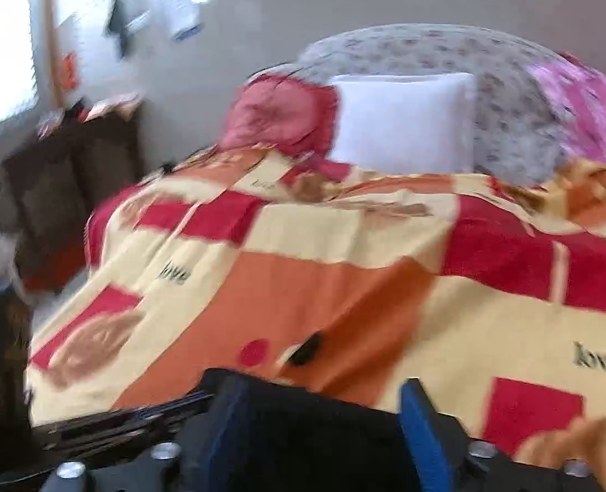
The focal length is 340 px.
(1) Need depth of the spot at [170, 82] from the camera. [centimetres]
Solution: about 157.3 cm
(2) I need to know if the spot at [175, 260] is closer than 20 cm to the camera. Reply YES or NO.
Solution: NO
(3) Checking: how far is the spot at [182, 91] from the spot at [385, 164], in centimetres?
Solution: about 129.8 cm
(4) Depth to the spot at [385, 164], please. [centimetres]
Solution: about 79.4 cm
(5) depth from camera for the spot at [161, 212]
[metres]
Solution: about 0.505 m
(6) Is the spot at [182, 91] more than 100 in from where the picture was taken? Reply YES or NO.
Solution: NO
